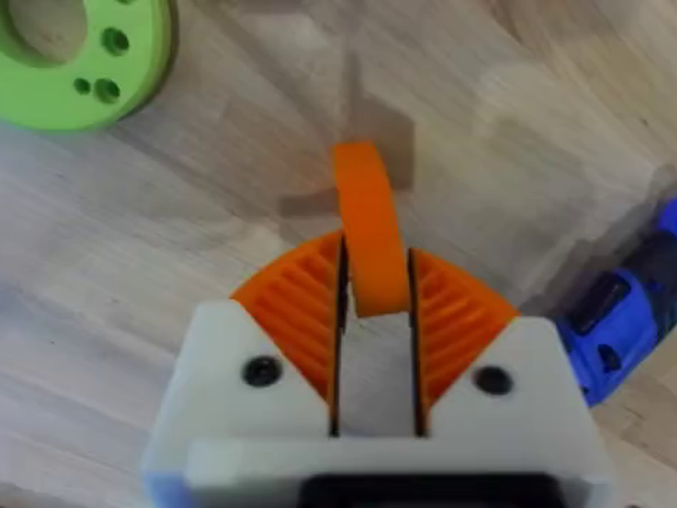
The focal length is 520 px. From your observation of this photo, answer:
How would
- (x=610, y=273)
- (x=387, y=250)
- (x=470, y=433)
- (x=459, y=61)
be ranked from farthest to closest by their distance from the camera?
1. (x=610, y=273)
2. (x=459, y=61)
3. (x=387, y=250)
4. (x=470, y=433)

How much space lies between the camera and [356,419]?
0.306 m

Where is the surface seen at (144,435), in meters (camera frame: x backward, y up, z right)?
(-0.301, -0.103, -0.109)

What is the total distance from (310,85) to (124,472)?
0.245 meters

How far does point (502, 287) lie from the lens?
10.94 inches

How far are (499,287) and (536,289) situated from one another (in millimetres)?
21

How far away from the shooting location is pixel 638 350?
25.1 cm

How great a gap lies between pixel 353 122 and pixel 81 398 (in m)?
0.208

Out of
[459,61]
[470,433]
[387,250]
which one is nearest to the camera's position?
[470,433]

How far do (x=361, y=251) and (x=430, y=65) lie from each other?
0.338ft

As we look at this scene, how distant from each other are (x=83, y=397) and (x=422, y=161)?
0.722 feet

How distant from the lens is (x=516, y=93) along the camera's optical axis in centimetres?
23.8

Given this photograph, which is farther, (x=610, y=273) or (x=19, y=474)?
(x=19, y=474)

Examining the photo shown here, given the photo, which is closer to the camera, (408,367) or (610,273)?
(610,273)

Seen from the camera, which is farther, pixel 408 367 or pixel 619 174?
pixel 408 367

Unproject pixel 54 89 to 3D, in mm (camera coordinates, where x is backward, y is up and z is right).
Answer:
(-209, 65, -112)

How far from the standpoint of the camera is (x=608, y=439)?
32.5cm

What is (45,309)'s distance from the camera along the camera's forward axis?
10.55 inches

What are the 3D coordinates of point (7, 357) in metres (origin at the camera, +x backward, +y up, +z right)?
(-0.277, -0.053, -0.170)

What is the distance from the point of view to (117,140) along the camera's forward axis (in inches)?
9.36

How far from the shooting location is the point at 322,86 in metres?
0.233

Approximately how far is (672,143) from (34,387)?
355mm

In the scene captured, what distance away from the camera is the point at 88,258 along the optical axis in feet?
0.849
